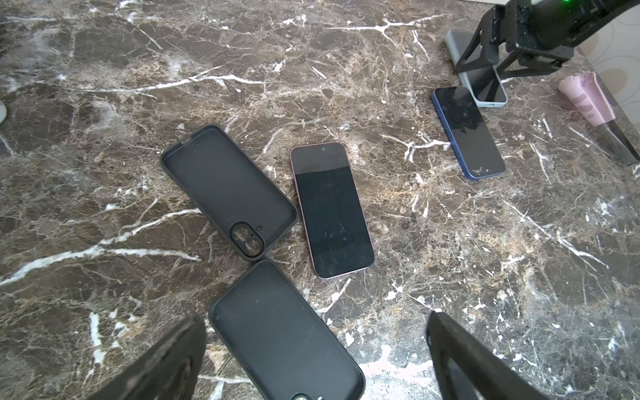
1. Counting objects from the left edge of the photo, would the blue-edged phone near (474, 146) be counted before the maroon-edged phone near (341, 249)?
no
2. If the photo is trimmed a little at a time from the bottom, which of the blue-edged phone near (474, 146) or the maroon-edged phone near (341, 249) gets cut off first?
the maroon-edged phone
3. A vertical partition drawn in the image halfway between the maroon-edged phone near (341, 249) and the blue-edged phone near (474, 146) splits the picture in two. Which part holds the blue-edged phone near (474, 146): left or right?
right
